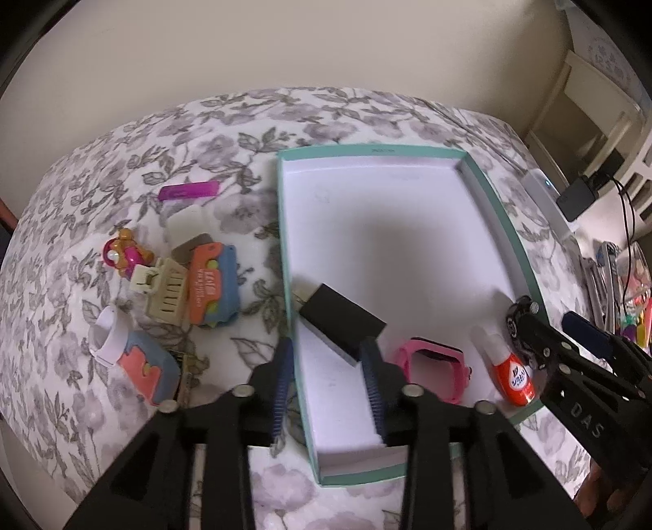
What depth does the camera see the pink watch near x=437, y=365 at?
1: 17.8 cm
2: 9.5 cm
1
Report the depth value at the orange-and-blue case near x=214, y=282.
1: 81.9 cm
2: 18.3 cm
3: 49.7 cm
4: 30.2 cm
2
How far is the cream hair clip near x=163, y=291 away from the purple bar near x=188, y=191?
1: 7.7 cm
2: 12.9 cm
2
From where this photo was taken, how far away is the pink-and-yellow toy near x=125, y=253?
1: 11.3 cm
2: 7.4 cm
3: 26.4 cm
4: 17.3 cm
4
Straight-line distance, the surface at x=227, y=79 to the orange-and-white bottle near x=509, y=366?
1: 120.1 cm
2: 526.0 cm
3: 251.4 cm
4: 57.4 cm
4
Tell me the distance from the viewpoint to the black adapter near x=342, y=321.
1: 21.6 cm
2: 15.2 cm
2
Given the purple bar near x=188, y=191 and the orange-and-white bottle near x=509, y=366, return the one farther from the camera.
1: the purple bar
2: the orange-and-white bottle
1
